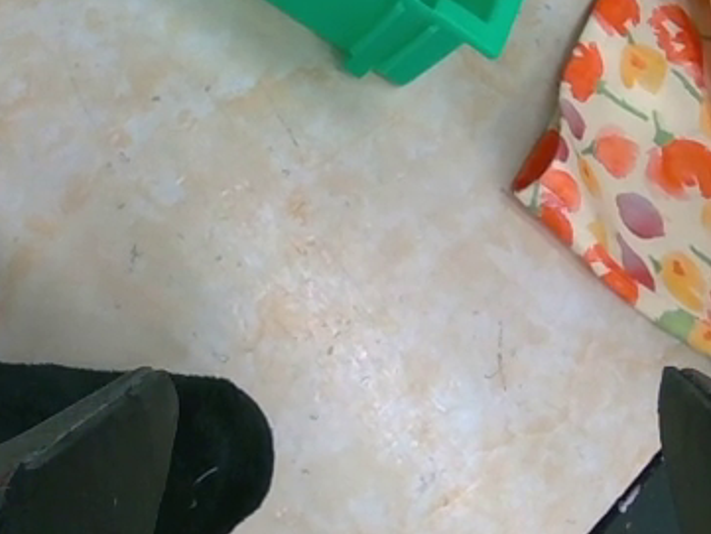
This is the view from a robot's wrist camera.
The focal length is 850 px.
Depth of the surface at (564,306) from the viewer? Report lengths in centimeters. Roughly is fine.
42 cm from the camera.
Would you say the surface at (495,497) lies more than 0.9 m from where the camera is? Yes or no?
No
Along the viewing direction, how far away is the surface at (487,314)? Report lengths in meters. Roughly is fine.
Depth: 0.40 m.
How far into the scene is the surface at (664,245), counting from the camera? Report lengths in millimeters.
I'd say 438 mm.
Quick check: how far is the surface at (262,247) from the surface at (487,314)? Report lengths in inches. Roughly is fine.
approx 4 in
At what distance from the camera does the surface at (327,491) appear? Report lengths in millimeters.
I'd estimate 358 mm.
